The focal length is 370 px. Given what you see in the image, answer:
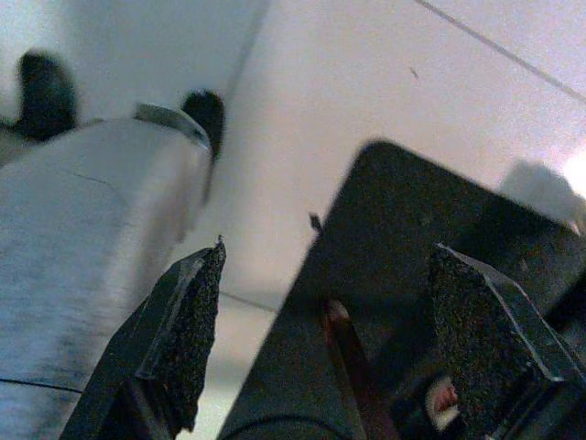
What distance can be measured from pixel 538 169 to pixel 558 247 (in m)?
0.161

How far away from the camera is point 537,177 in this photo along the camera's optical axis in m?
0.632

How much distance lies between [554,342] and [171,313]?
7.4cm

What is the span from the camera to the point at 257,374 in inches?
31.19

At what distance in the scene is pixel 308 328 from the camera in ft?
2.440

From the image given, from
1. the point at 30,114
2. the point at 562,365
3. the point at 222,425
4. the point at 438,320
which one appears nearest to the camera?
the point at 562,365

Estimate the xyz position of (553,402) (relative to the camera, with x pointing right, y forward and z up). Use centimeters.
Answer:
(4.6, 6.6, -3.4)

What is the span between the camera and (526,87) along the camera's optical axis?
595 millimetres

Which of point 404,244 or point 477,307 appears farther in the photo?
point 404,244

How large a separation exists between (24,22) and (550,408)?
0.689m

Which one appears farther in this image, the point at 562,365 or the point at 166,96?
the point at 166,96

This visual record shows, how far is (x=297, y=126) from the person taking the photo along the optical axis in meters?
0.589

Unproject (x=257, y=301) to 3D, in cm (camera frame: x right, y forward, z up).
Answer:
(-6.3, 66.5, -15.5)

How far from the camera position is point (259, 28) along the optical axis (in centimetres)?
55.2

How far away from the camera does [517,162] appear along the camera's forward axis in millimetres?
622

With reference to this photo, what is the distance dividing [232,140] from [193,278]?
0.523 m

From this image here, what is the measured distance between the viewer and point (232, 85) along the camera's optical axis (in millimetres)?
568
